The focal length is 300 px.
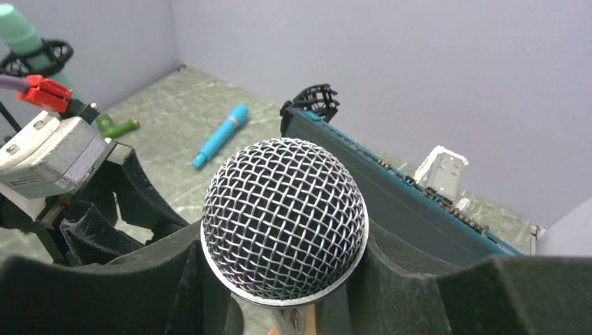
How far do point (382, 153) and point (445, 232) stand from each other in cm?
49.4

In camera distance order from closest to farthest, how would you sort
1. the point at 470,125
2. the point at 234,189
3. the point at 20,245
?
the point at 234,189
the point at 20,245
the point at 470,125

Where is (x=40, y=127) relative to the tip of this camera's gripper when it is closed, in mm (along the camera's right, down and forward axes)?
(-141, -40, 19)

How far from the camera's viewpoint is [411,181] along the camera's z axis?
393mm

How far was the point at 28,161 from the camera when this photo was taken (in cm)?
15.5

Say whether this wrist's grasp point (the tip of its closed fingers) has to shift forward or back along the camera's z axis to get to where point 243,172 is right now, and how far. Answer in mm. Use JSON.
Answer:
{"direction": "back", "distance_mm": 60}

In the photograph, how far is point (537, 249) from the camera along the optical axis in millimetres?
701

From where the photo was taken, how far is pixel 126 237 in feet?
0.77

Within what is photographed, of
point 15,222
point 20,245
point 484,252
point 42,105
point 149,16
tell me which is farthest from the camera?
point 149,16

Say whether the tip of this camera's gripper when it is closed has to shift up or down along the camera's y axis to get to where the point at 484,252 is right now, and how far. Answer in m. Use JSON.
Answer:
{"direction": "down", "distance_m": 0.080}

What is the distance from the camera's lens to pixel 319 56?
773 millimetres

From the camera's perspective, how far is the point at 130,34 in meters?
0.85

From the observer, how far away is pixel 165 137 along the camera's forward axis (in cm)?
78.9

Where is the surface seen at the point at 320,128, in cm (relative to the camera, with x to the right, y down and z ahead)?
(2.8, -5.4, 43.8)

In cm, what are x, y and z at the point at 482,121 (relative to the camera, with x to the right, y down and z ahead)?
(39.9, -9.9, 66.4)

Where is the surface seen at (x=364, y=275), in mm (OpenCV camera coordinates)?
(7, 12, 32)

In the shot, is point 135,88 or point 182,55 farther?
point 182,55

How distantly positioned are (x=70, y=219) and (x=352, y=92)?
0.69 m

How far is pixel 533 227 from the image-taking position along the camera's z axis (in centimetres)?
73.7

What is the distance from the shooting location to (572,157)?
613 millimetres

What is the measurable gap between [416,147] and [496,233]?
27.1 centimetres

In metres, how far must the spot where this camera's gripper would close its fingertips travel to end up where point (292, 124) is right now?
0.32

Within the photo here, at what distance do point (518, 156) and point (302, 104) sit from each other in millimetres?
501

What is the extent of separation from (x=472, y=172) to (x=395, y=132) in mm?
212

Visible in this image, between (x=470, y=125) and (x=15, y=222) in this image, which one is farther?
(x=470, y=125)

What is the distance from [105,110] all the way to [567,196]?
1204mm

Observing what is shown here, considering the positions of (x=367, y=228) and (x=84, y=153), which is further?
(x=84, y=153)
